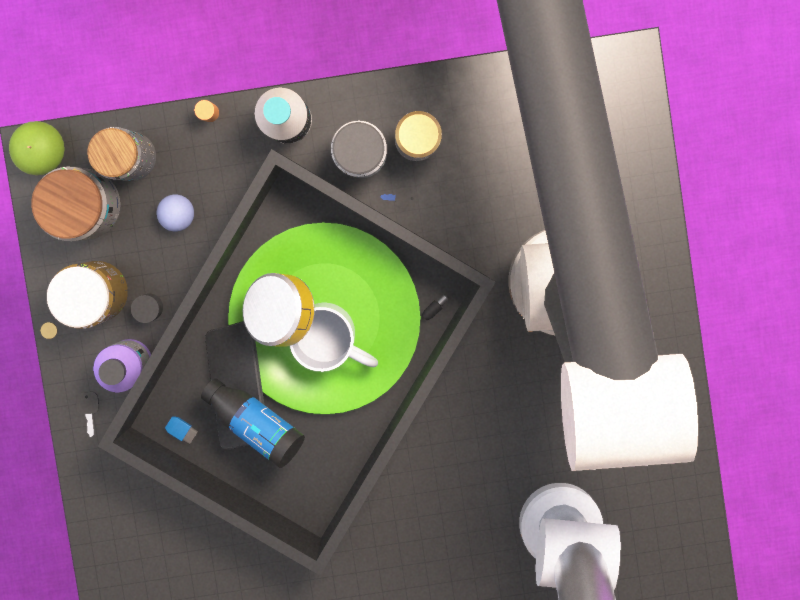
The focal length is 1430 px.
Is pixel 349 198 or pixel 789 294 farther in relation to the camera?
pixel 789 294

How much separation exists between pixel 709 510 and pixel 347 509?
46.7cm

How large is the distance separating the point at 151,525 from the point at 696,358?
71.2 cm

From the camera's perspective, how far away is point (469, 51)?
8.751 feet

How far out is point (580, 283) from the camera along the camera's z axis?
130.2 cm

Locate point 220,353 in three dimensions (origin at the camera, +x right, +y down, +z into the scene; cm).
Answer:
(-22.0, 6.6, 175.3)

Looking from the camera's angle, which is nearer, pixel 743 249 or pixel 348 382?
pixel 348 382

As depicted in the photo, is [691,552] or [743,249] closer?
[691,552]

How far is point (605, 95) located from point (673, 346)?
322 millimetres

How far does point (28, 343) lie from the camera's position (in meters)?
2.697

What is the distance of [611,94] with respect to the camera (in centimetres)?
176.1

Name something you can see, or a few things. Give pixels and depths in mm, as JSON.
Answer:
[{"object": "plug", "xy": [181, 430], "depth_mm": 1773}, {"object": "bottle", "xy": [254, 422], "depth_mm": 1667}]

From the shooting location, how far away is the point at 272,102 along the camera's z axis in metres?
1.587

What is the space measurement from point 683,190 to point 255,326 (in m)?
1.256

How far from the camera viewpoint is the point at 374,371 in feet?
5.799

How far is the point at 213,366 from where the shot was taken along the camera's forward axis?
175.8 centimetres

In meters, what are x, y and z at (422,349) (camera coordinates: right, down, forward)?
(0.028, 0.061, 1.777)

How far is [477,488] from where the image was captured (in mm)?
1792
